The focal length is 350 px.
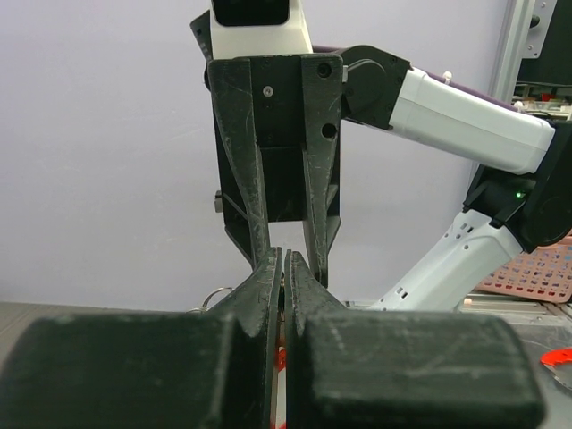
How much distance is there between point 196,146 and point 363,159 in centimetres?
31.4

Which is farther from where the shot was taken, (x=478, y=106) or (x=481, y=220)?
(x=481, y=220)

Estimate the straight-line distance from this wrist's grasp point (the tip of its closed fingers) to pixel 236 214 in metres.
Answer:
0.075

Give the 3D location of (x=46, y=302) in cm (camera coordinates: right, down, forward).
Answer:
(-51.8, 18.7, 75.0)

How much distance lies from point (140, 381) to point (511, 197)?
0.413 m

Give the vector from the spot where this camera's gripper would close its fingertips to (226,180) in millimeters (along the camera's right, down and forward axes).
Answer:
(-34, -38, 63)

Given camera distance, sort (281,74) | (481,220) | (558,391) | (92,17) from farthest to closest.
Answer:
(92,17) → (558,391) → (481,220) → (281,74)

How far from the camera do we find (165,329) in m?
0.034

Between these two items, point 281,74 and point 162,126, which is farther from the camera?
point 162,126

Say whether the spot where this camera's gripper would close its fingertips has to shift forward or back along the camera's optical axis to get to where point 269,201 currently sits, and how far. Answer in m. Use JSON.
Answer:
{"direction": "forward", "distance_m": 0.072}

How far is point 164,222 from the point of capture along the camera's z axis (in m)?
0.698

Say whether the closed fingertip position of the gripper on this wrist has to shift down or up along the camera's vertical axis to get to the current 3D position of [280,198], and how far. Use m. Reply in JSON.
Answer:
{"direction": "up", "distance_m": 0.028}

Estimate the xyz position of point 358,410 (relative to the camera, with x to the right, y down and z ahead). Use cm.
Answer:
(0.6, 1.6, 2.9)

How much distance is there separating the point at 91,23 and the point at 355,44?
44.8 cm

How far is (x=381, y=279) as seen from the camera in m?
0.743

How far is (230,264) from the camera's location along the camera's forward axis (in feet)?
2.385

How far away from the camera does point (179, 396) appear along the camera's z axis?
30mm

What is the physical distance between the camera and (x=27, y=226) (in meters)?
0.702

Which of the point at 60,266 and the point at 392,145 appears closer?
the point at 392,145

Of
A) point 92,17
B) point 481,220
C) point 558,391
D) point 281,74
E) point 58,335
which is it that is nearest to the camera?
point 58,335

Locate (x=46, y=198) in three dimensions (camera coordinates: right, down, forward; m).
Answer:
(-0.472, -0.034, 0.684)

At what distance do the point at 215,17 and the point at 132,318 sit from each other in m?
0.199

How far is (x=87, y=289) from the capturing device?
2.439 ft

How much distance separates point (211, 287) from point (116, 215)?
24.0 cm

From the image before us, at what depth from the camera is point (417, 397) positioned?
0.030 meters

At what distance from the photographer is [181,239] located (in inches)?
27.95

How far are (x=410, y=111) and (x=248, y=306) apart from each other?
272mm
